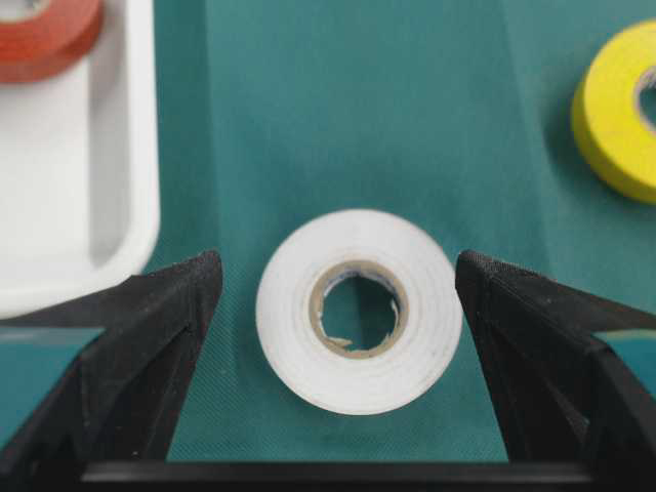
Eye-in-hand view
Input: please estimate depth for the spot at <428, 431>
Answer in centimetres. A rough figure will do. Don't use digits.
Output: Twenty-four centimetres
Input: Check: the spot at <374, 271> nearer than 30 centimetres to camera?
Output: Yes
Input: Find the real distance, not the image one, between the spot at <428, 431> and the spot at <606, 36>. Answer in centimetres. A rough figure will do. Don't use digits.
Output: Eighteen centimetres
Input: Is the camera more than 5 centimetres away from the spot at <535, 319>?
Output: Yes
Input: distance from camera to the spot at <489, 402> in centimetres? A rough figure will do. Don't use digits.
Output: Twenty-five centimetres
Input: What's the depth to the spot at <130, 344> in centimetres? A rough figure will do. Don't use digits.
Output: Eleven centimetres
Input: Estimate the real-world distance between the spot at <535, 319> and the spot at <374, 271>. Answer in centimetres. A rough figure will do. Don't use digits.
Output: Thirteen centimetres
Input: Estimate the distance between the camera and the spot at <606, 36>. Answer in centimetres. A rough figure will do. Don't use digits.
Output: Twenty-eight centimetres
